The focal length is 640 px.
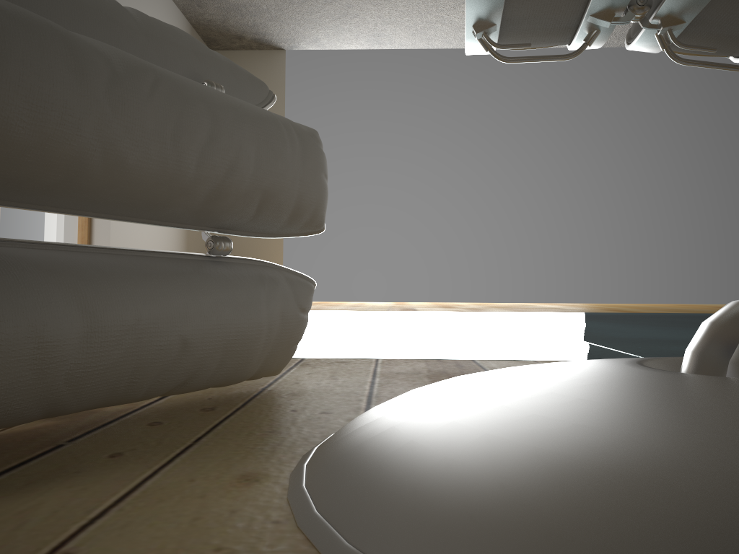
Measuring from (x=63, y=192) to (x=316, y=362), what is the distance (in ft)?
1.97

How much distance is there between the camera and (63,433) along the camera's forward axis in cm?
50

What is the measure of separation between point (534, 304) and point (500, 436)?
5.21 meters

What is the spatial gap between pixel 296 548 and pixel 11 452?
0.27 metres

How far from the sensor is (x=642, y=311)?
371 cm

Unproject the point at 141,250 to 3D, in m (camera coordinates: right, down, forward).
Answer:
(-0.20, -0.01, 0.56)

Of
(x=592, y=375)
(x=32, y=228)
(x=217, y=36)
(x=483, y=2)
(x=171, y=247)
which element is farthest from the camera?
(x=217, y=36)

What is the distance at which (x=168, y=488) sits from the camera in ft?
1.18

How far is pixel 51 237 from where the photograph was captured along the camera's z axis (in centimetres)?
364

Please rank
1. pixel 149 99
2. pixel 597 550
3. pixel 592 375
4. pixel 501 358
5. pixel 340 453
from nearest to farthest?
pixel 597 550, pixel 340 453, pixel 592 375, pixel 149 99, pixel 501 358

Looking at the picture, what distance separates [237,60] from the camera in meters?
6.25

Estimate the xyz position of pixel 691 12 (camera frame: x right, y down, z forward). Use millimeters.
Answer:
(263, -201, 523)

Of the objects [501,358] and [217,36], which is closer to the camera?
[501,358]

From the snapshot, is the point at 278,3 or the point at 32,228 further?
the point at 278,3

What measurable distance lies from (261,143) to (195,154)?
3.3 inches

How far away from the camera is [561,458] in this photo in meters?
0.26

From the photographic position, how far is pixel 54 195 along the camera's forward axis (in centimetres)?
45

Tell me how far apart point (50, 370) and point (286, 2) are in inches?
207

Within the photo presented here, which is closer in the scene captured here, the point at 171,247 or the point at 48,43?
the point at 48,43

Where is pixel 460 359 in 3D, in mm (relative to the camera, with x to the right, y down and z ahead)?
(149, 166, 1042)

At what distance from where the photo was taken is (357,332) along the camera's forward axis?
1.68 meters

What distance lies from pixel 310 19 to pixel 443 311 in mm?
3318

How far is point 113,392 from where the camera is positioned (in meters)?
0.50
